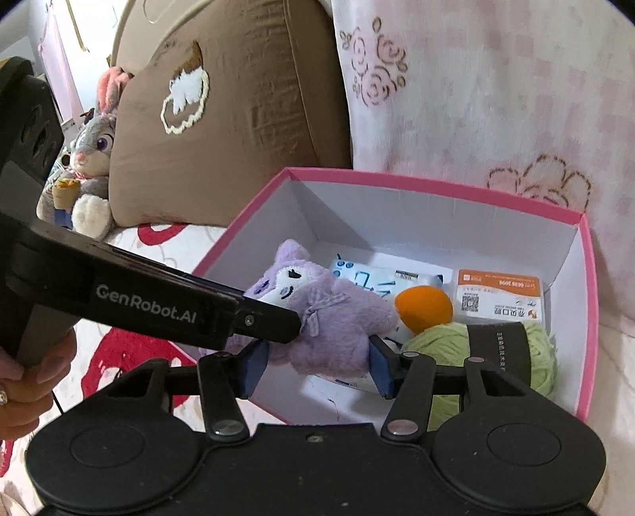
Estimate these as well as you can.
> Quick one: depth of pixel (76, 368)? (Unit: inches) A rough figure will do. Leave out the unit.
14
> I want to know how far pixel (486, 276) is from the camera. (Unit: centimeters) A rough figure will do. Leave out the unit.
23
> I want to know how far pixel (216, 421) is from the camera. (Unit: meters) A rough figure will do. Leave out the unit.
0.06
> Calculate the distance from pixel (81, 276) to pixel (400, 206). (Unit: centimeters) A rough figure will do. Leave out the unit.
25
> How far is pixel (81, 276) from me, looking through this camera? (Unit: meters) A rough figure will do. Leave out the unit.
0.06
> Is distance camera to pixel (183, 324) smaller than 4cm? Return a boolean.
False
